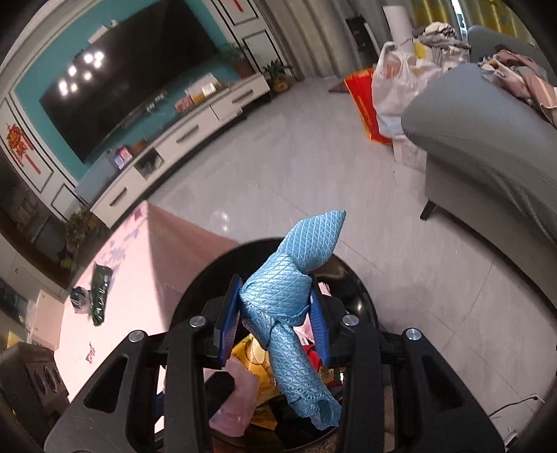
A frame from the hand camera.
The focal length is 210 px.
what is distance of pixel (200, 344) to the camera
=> 0.07m
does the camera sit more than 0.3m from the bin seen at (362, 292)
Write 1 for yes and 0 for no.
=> 0
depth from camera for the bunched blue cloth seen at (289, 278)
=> 0.11m
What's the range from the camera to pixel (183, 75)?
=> 1.50m
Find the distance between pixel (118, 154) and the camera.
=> 1.41m
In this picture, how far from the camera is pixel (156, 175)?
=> 1.63m
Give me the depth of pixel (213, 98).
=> 1.58m
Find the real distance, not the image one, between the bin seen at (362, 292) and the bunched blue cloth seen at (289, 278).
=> 0.09m
